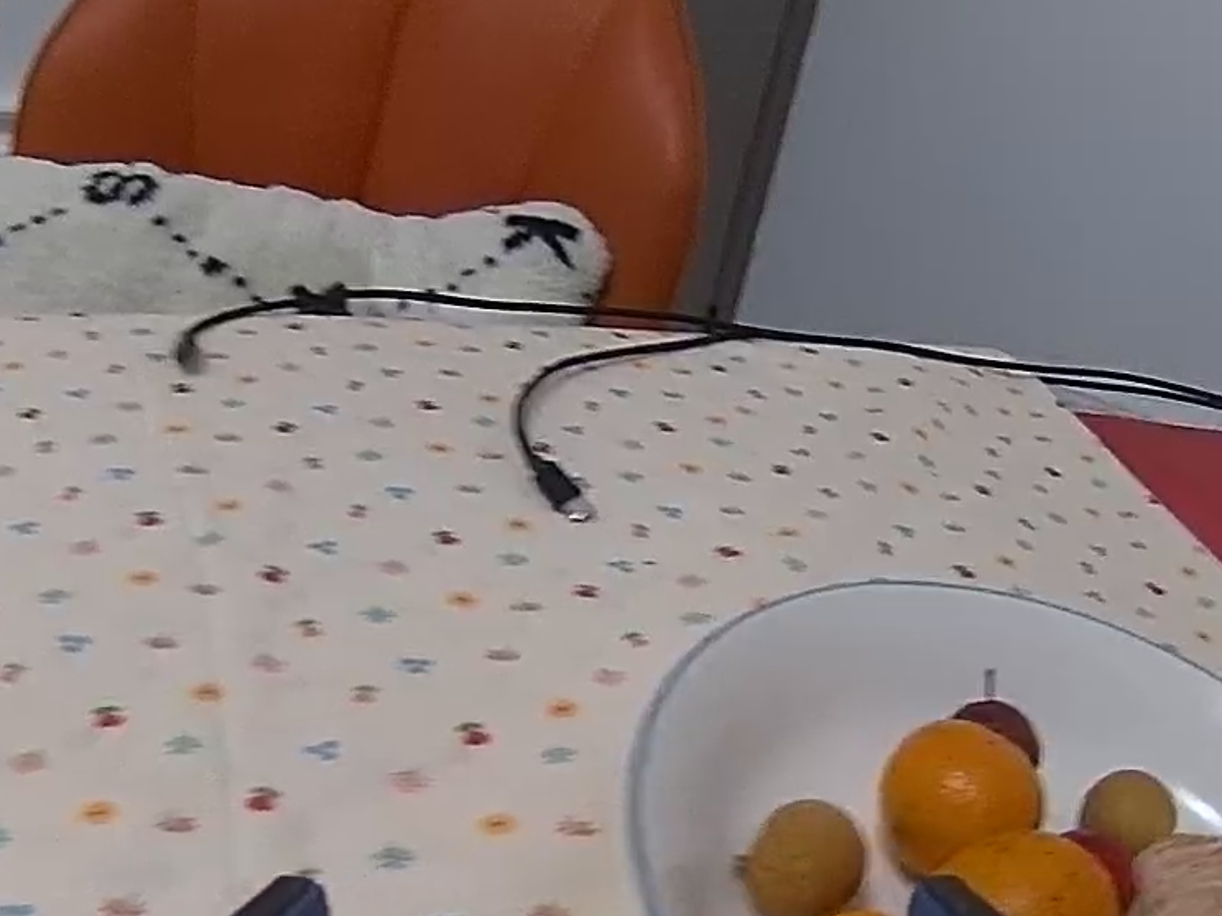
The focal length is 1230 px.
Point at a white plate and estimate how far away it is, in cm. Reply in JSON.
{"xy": [795, 701], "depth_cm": 28.3}
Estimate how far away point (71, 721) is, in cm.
26.0
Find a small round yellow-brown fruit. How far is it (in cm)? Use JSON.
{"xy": [803, 864], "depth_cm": 24.0}
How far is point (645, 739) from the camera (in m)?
0.240
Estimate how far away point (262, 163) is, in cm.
78.2
